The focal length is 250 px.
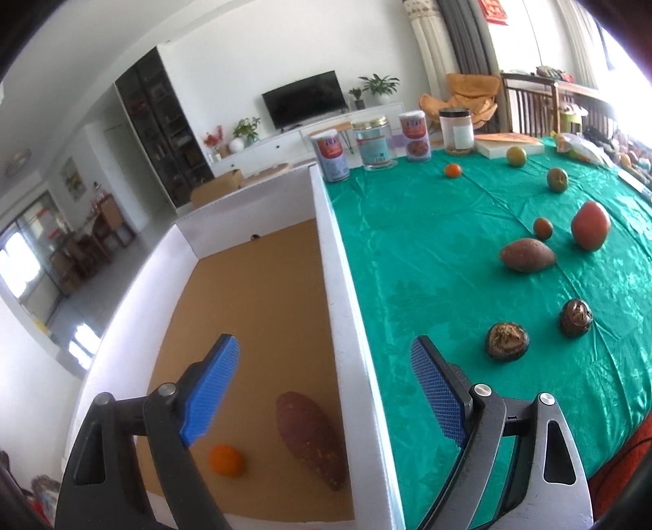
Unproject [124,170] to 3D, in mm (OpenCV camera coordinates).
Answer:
(-3474, -1754, 3131)

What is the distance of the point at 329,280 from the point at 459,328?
5.57 inches

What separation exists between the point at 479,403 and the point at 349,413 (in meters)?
0.059

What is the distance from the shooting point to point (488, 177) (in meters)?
0.397

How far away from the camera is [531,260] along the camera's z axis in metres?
0.202

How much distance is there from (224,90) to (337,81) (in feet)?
4.616

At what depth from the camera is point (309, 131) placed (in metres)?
2.661

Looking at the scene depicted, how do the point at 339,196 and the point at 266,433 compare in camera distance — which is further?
the point at 339,196

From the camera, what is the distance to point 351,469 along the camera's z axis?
0.081 meters

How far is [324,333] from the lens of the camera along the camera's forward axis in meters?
0.250

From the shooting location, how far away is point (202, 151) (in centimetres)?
279.2

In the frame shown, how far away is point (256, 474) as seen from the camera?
5.98 inches

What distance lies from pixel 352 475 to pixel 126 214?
4832 millimetres

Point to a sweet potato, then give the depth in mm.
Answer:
[312,438], 152 mm

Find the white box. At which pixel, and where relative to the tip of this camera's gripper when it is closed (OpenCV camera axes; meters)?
(342, 285), offset (0.014, -0.024, 0.034)

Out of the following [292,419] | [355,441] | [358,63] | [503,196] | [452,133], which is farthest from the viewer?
[358,63]

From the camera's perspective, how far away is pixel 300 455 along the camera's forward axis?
0.145 meters

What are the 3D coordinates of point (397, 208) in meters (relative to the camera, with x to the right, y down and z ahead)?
(0.125, -0.103, 0.403)

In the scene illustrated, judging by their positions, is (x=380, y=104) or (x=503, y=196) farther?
(x=380, y=104)
